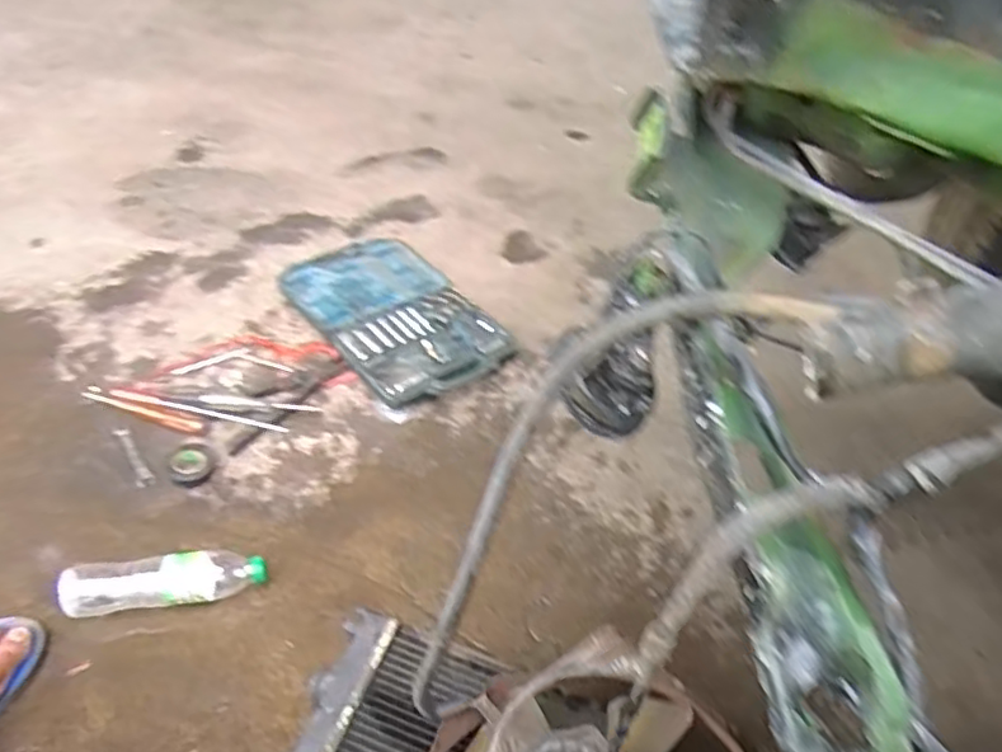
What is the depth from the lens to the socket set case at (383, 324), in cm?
120.0
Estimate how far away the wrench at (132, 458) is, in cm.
102.4
